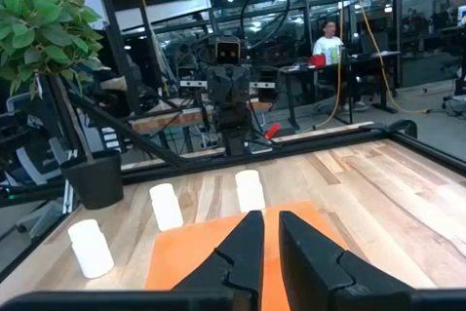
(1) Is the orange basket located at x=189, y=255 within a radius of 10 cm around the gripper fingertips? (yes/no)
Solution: No
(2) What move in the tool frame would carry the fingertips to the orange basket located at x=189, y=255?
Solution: 7.5 cm to the left / 15.2 cm down / 20.1 cm forward
